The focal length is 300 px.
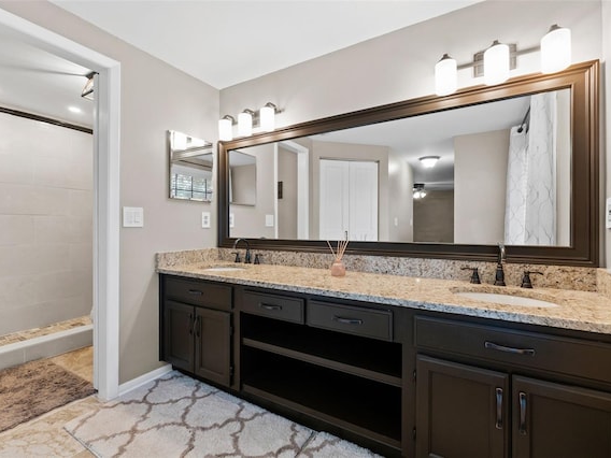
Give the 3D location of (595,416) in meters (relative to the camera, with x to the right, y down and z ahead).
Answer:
(0.94, 0.61, 0.98)

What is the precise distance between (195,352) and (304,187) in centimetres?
139

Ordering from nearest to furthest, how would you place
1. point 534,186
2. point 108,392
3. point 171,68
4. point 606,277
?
point 606,277 → point 534,186 → point 108,392 → point 171,68

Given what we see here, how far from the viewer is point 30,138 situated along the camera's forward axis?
2.86 metres

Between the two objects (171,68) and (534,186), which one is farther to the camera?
(171,68)

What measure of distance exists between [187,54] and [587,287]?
2.76 meters

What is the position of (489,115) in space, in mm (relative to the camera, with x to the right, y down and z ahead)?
(1016, -625, 1666)

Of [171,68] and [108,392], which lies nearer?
[108,392]

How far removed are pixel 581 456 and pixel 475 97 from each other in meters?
1.62

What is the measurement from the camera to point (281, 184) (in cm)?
243

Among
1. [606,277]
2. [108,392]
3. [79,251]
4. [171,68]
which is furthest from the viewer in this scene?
[79,251]

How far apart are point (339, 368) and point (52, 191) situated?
3247 millimetres

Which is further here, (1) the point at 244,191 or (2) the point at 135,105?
(1) the point at 244,191

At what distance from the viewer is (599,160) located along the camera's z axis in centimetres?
139

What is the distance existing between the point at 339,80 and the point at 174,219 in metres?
1.60

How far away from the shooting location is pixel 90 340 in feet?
9.26

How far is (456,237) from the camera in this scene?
1.76 m

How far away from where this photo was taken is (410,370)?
129 cm

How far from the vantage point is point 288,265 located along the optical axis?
234 cm

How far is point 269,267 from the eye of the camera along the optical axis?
7.57 feet

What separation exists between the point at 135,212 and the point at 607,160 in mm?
2633

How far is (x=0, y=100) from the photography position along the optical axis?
8.68ft

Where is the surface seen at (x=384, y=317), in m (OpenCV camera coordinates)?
(0.35, 0.40, 1.35)
